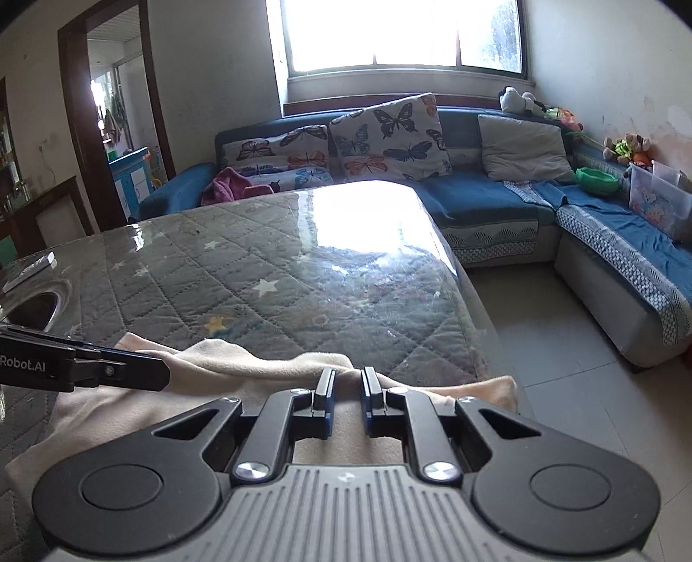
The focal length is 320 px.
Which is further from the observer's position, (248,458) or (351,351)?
(351,351)

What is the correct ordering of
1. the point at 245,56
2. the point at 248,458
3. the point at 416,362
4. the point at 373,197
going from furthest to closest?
the point at 245,56
the point at 373,197
the point at 416,362
the point at 248,458

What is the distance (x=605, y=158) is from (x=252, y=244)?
2.06 m

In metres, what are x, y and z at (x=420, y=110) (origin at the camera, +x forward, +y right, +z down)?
(1.531, 0.401, -1.055)

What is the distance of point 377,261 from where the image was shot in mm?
300

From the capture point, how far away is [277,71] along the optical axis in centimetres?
162.0

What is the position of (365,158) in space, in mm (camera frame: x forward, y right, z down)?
(1625, 93, -774)

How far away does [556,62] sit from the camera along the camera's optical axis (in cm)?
156.5

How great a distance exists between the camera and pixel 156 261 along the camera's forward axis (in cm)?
36.4

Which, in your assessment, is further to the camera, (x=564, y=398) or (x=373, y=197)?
(x=564, y=398)

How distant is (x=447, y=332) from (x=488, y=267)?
1.41 metres

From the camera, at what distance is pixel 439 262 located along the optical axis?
1.002ft

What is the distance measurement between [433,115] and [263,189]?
3.364ft

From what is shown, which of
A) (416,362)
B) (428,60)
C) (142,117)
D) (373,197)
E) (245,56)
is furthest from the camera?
(142,117)

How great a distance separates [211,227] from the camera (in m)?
0.42

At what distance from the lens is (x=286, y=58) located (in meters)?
1.97

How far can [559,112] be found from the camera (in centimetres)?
160.5

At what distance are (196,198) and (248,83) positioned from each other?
842 millimetres

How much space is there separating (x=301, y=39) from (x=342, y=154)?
54.02 inches

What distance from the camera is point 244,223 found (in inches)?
16.45

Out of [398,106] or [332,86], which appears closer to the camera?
[398,106]

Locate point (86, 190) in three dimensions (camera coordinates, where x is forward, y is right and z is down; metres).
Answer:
(1.794, -2.043, -0.866)

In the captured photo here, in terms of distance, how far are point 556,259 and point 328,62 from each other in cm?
220.6
